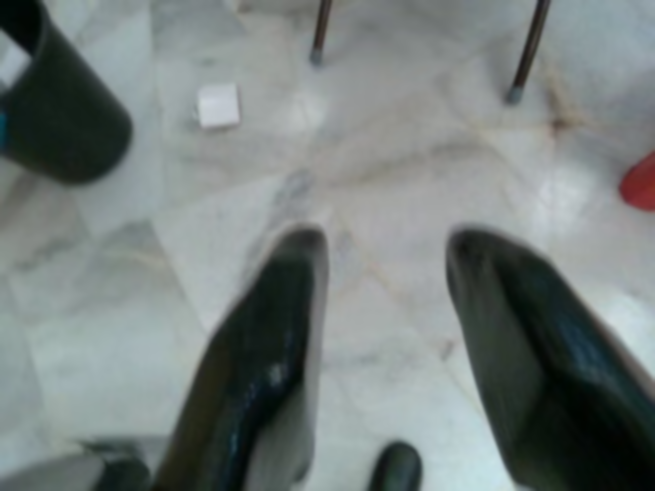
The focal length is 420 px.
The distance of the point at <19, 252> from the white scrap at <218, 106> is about 20.4 inches.
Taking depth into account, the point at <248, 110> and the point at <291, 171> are 6.7 inches apart.
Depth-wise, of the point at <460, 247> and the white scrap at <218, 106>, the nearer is the point at <460, 247>.
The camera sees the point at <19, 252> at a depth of 34.0 inches.
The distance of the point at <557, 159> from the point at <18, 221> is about 42.5 inches.
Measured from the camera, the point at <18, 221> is 34.6 inches away.
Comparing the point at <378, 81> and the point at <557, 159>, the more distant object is the point at <378, 81>.
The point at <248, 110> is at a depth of 33.2 inches.
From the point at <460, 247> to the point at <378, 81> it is 32.8 inches.
